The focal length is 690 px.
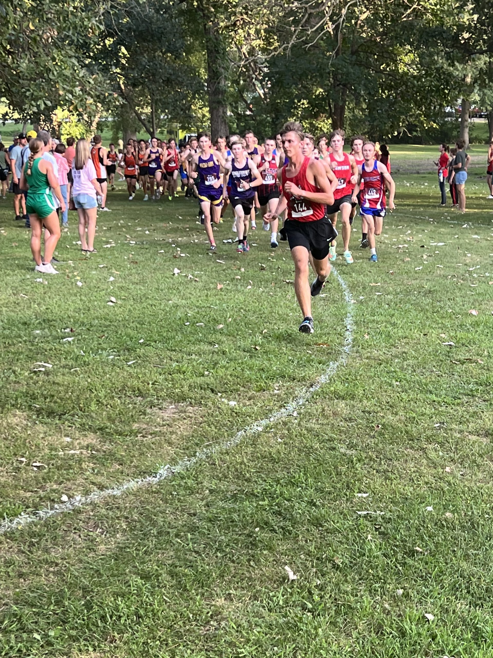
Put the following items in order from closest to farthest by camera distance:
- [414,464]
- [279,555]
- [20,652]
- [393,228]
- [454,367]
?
[20,652] < [279,555] < [414,464] < [454,367] < [393,228]

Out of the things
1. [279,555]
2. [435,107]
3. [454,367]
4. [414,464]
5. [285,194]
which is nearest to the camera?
[279,555]

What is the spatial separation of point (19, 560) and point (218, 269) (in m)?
8.10

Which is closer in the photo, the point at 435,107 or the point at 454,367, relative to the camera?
the point at 454,367

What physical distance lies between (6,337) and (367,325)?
3884 mm

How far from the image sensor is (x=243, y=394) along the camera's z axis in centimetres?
566

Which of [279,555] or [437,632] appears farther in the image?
[279,555]

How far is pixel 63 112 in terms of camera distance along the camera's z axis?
105 ft

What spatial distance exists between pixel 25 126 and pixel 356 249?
1328 inches

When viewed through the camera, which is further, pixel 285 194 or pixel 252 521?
pixel 285 194

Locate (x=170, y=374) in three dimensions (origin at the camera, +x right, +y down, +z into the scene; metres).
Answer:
(-0.67, 0.40, 6.11)

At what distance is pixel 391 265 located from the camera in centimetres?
1158

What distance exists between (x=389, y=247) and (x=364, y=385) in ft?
26.9

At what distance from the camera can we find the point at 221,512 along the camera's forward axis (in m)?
3.87

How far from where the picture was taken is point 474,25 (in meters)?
23.2

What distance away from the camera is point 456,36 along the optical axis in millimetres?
23609

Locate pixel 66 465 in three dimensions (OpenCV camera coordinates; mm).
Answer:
(-1153, 869, 4422)

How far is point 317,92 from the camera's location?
28.6 metres

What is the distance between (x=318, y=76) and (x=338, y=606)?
2526 cm

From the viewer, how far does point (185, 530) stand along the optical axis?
12.2ft

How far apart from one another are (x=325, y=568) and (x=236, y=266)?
8433 millimetres

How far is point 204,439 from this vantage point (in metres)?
4.82

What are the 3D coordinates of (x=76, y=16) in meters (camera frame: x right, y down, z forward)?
(-3.44, -6.30, 13.96)
